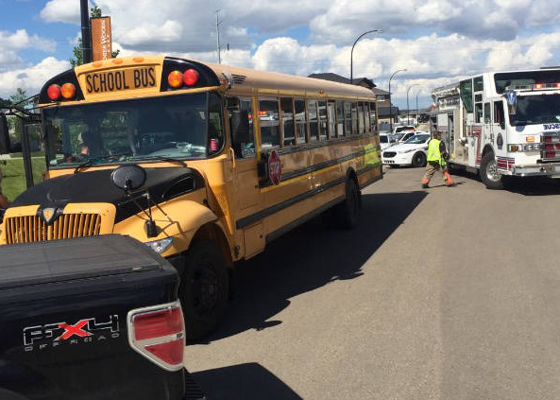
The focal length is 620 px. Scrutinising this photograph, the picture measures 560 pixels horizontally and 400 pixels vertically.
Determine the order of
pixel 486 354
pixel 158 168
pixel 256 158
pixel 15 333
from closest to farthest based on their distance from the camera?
1. pixel 15 333
2. pixel 486 354
3. pixel 158 168
4. pixel 256 158

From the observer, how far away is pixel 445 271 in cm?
762

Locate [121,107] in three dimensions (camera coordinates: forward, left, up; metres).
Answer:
(6.19, 1.57, 0.92)

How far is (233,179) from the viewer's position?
624 centimetres

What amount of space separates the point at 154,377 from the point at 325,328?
3.36m

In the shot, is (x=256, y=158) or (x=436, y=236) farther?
(x=436, y=236)

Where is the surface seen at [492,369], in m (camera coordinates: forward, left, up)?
(4.56, -1.55, -1.23)

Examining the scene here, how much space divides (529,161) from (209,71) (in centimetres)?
1101

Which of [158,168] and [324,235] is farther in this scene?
[324,235]

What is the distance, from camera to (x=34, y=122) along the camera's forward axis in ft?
21.7

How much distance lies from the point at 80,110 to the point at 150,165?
1.07 metres

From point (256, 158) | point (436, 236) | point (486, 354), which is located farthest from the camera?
point (436, 236)

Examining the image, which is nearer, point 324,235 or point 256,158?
point 256,158

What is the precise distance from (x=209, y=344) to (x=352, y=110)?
23.2 feet

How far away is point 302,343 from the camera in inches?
210

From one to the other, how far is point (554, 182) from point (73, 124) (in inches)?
590

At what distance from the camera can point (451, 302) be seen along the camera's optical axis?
6.32 meters

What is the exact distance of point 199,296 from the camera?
5547 mm

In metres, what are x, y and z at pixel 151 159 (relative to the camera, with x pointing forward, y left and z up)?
(5.99, 1.23, 0.39)

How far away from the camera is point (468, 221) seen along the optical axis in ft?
37.5

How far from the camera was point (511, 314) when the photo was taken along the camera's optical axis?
584 cm

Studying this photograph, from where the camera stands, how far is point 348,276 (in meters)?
7.71

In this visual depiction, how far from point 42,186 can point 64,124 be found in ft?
3.17
